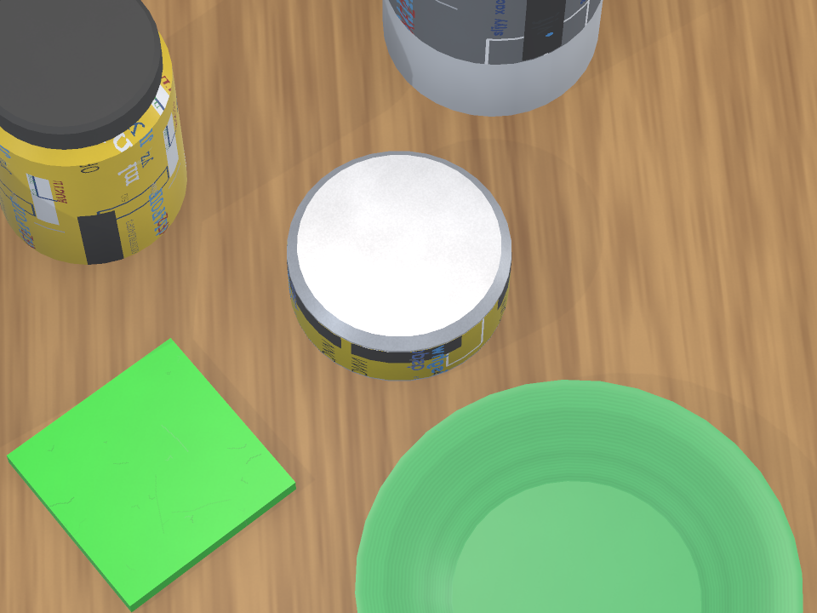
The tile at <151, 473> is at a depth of 1005mm.
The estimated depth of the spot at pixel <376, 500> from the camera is 989mm.
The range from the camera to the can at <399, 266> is 1011mm.
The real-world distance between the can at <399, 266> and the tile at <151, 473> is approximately 121mm.
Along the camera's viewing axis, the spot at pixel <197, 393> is 1019mm out.
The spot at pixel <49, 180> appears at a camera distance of 984mm.
